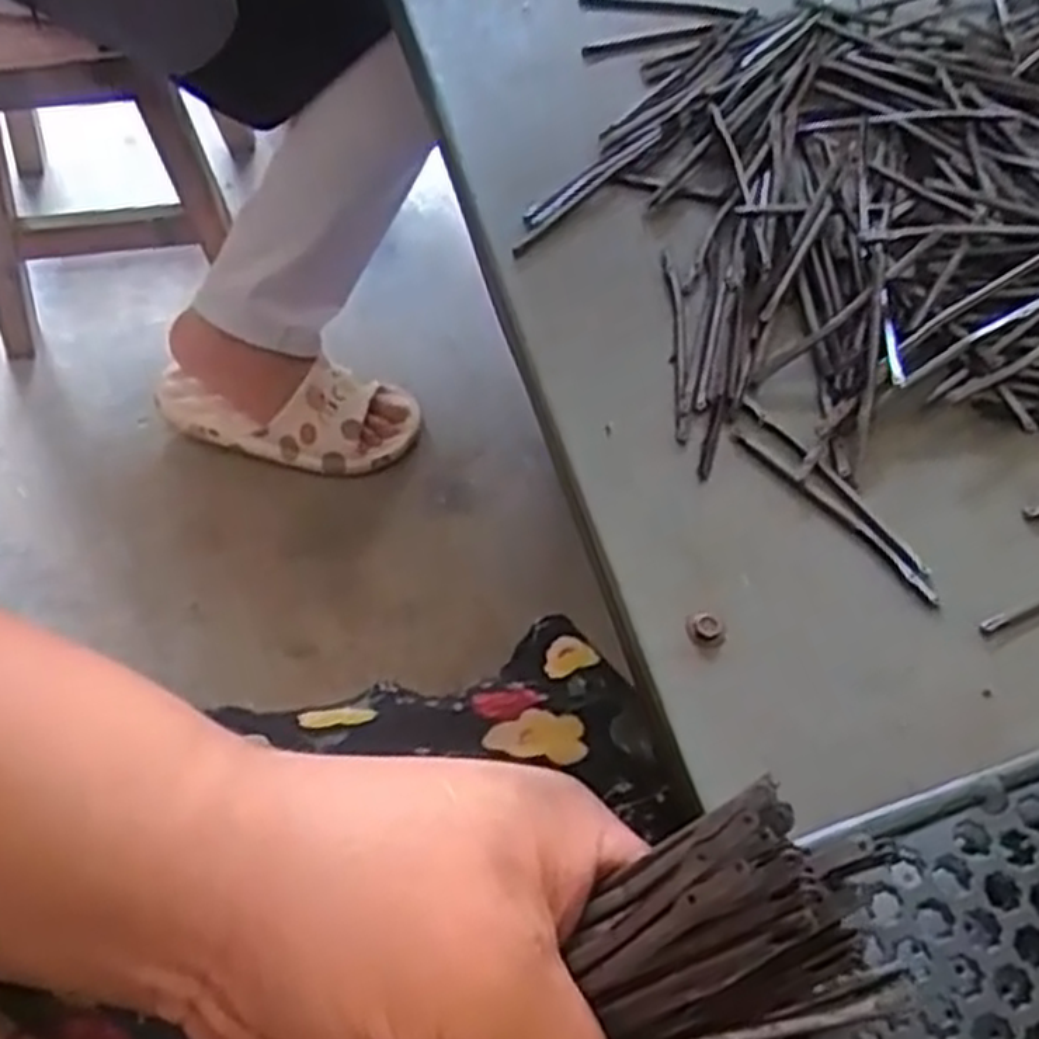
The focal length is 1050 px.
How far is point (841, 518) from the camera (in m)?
0.388
